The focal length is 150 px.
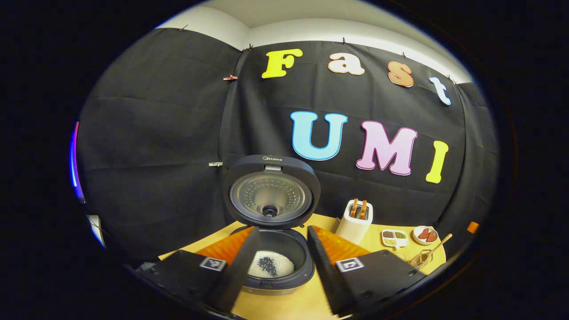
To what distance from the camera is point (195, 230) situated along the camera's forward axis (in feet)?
2.392

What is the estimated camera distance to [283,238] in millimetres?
349

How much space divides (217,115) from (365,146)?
0.963m

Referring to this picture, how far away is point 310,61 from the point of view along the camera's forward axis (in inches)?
28.21

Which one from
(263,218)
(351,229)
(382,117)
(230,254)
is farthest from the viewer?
(382,117)

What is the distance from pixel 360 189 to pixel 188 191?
102.3 centimetres

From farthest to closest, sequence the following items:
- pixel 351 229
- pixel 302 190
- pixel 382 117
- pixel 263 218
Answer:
pixel 382 117 → pixel 351 229 → pixel 263 218 → pixel 302 190

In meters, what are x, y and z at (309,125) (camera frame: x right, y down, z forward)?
(0.130, -0.239, 0.780)

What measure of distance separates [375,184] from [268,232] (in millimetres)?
637

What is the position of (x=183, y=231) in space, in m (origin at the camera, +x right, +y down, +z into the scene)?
(-0.676, 0.514, 0.638)

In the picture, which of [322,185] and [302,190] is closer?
[302,190]

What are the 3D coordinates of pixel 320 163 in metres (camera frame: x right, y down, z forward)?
(0.188, 0.007, 0.774)

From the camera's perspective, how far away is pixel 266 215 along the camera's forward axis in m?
0.358

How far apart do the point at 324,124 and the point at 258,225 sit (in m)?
0.654

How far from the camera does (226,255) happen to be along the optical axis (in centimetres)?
7.7

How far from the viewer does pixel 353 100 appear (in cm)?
66.4

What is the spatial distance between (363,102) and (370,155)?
34.2 centimetres

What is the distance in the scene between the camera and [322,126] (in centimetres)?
75.2

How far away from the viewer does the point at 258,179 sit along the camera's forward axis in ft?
0.987

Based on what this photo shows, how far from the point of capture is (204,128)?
2.563 feet

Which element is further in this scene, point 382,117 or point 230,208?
point 382,117

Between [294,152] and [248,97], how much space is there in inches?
21.53
